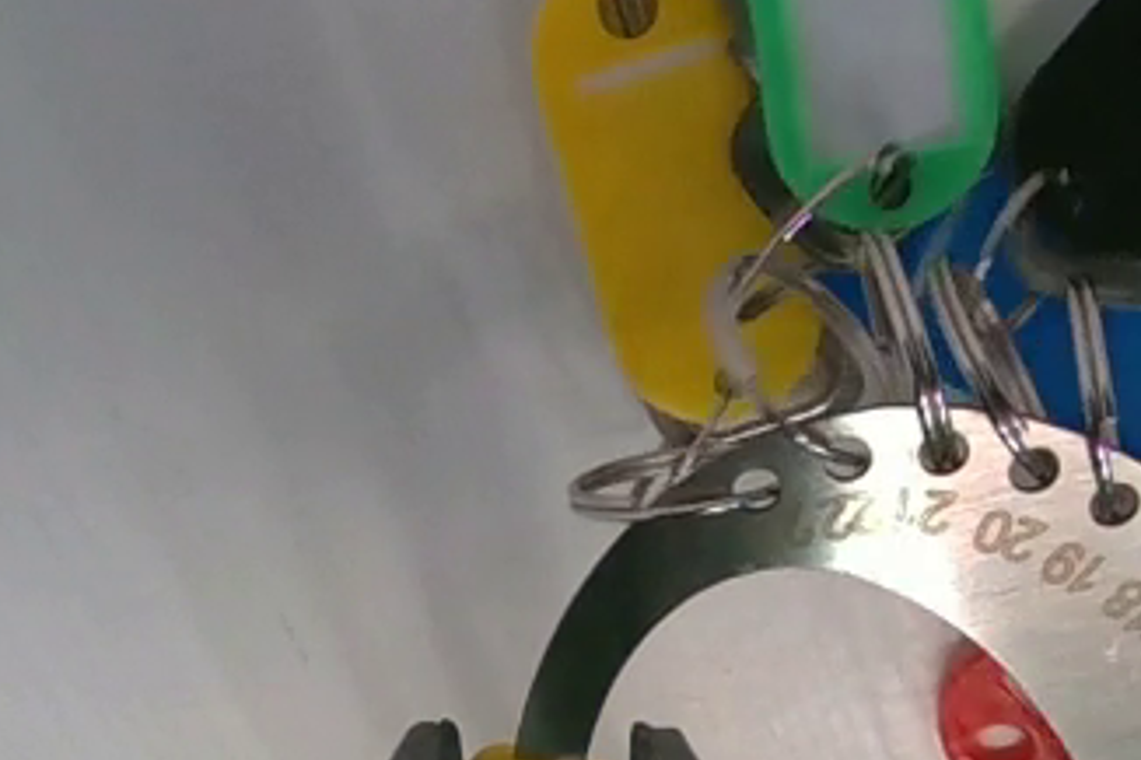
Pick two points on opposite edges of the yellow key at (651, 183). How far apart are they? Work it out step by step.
Physical size: about 1.6 cm
Edge pixels: (572, 207), (730, 160)
Apparent size = sqrt((730 - 572)^2 + (207 - 160)^2) = 165 px
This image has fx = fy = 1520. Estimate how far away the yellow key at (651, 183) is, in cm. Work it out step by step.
Depth = focal length * physical size / apparent size = 1520 * 1.6 / 165 = 14.7 cm
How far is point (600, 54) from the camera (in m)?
0.147
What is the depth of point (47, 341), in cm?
17.6
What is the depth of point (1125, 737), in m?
0.140
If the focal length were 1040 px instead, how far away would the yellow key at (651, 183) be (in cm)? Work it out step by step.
Depth = focal length * physical size / apparent size = 1040 * 1.6 / 165 = 10.1 cm
